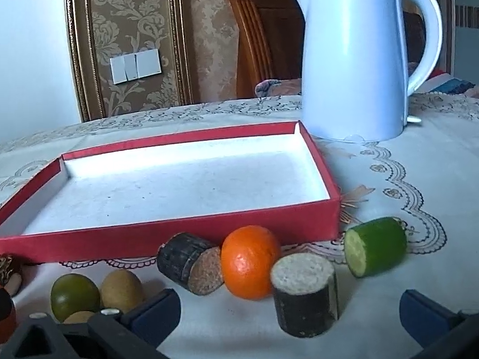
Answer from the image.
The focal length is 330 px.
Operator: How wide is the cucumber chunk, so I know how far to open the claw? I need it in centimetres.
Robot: ~4.2 centimetres
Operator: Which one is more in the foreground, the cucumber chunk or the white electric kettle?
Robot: the cucumber chunk
